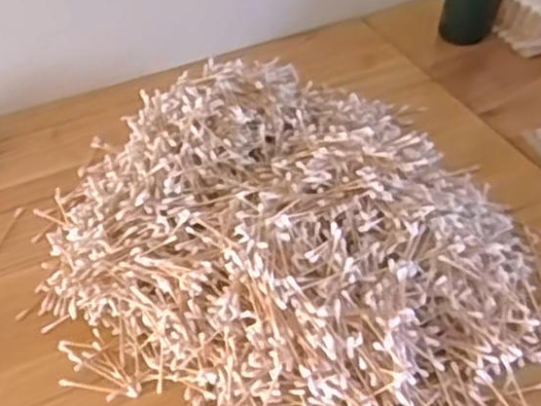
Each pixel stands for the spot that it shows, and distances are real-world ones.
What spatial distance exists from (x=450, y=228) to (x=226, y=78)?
32.4cm

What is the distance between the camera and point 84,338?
28.43 inches

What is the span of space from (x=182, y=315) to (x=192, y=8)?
737 millimetres

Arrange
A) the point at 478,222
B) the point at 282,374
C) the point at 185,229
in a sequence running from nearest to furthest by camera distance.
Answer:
the point at 282,374, the point at 185,229, the point at 478,222

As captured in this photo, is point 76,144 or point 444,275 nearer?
point 444,275

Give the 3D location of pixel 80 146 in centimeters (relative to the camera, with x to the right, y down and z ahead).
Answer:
(-24.6, -7.3, 96.2)

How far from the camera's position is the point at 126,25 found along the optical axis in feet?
4.205

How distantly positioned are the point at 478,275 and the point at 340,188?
0.507 ft

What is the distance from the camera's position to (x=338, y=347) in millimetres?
647

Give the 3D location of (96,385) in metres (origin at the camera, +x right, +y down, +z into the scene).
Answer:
(-0.163, 0.171, 0.690)

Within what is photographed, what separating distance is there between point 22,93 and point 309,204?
75.8cm

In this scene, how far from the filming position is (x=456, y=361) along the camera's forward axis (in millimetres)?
710

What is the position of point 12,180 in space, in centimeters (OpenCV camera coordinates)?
(-31.9, -2.8, 90.9)

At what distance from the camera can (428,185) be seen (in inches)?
31.87

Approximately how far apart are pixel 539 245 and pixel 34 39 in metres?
0.895

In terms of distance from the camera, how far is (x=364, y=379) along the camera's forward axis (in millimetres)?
663

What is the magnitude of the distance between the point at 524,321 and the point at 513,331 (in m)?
0.014

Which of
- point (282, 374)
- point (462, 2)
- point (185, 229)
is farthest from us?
point (462, 2)

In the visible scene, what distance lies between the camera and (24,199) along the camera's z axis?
883mm

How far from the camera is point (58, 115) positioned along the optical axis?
1005 mm

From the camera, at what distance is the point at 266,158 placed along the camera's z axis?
832 mm

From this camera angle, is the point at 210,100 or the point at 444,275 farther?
the point at 210,100

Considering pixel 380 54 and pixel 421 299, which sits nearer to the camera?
pixel 421 299
